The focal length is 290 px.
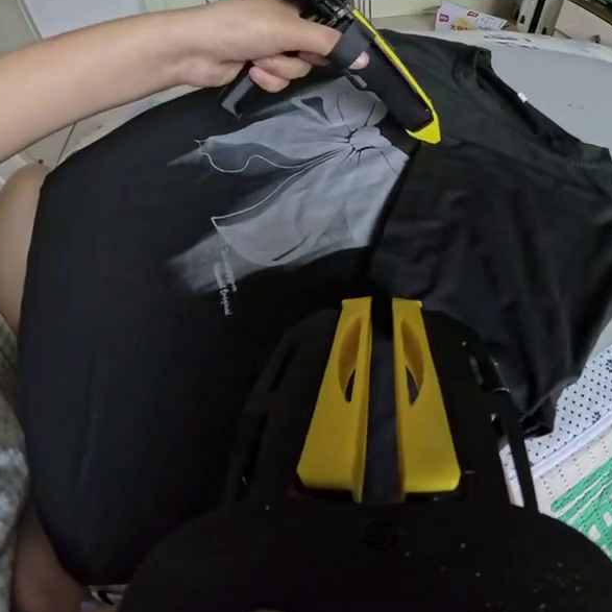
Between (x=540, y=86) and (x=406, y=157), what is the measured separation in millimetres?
424

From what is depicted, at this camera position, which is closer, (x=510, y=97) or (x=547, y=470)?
(x=547, y=470)

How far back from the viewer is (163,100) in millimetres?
494

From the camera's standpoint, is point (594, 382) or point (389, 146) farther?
point (389, 146)

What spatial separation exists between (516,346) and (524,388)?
4.0 centimetres

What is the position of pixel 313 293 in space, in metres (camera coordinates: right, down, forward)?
(0.007, -0.012, 0.287)

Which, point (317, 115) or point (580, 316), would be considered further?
point (317, 115)

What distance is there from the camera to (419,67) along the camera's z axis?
39.9 centimetres

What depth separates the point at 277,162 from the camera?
0.362 meters

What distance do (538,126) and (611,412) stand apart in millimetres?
420

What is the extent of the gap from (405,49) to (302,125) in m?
0.313

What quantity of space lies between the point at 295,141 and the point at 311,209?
127 mm

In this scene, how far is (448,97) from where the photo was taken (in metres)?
0.359

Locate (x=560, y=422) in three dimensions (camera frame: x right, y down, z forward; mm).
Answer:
(242, 118, 200)

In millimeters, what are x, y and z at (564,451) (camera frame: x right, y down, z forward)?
(246, 149, 191)

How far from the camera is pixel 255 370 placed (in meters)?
0.273

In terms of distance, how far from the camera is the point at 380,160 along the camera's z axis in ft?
1.096

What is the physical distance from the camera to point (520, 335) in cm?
21.9

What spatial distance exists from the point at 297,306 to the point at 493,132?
367 millimetres

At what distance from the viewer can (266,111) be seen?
41.0cm

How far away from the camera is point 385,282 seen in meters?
0.269
